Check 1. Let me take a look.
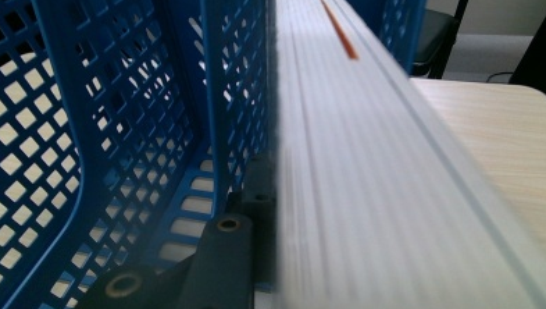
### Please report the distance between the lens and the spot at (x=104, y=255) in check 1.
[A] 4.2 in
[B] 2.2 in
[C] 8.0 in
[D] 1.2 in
C

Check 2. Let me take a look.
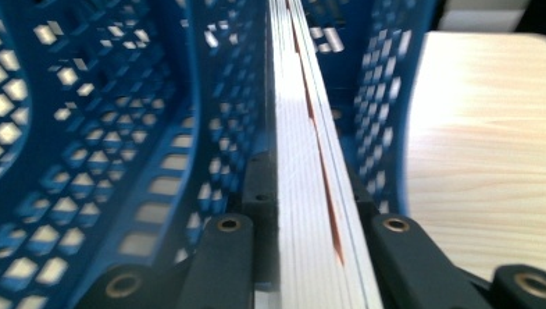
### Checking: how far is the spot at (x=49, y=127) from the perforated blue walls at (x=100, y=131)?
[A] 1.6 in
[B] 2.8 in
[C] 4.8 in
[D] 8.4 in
A

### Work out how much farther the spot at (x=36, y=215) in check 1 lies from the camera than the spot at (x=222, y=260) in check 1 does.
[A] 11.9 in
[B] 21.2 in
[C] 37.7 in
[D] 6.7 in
D

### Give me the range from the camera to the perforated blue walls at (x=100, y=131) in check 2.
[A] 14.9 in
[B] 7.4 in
B

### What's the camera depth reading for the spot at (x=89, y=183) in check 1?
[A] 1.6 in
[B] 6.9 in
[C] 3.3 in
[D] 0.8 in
B

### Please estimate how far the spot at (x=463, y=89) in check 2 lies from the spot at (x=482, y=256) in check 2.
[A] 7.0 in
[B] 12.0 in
A

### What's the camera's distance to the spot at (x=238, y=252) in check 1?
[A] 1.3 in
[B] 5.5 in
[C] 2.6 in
C

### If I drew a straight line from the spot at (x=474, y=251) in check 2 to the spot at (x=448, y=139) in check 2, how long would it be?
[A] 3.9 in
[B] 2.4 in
A

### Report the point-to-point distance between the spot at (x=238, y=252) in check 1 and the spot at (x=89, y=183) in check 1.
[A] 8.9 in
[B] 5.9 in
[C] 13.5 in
B

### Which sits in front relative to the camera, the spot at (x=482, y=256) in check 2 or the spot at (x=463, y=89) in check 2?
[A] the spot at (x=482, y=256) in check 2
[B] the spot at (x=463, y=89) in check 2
A

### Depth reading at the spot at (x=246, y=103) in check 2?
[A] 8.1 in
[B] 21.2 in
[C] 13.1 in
A

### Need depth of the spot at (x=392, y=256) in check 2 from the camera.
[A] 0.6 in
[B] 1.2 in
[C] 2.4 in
C

